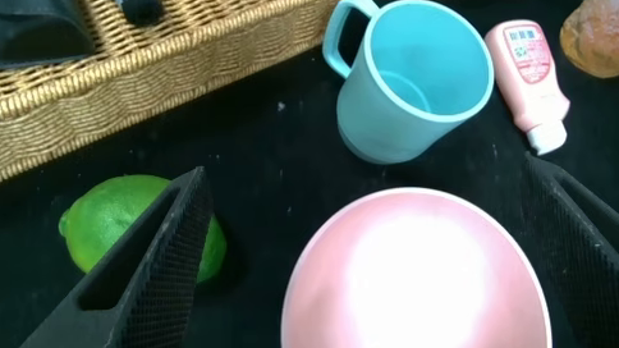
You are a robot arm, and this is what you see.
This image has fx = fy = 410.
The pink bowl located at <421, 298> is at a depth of 27.1 cm.
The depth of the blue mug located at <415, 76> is 30.1 cm.
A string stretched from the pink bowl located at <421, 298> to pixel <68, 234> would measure 21.2 cm.
